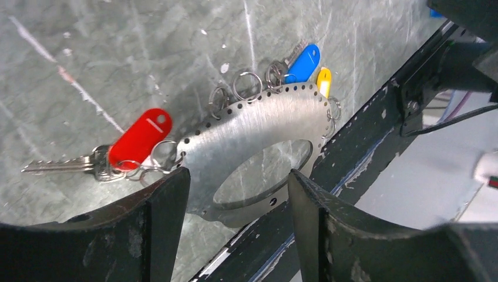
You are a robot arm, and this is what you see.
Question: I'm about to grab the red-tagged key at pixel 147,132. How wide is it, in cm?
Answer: approx. 2.1 cm

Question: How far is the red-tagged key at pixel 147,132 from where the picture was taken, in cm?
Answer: approx. 17.0 cm

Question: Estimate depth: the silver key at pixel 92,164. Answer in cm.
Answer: approx. 15.9 cm

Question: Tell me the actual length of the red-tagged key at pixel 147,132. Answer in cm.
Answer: approx. 5.0 cm

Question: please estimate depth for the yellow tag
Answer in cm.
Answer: approx. 24.6 cm

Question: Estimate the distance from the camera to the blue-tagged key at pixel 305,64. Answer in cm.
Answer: approx. 22.6 cm

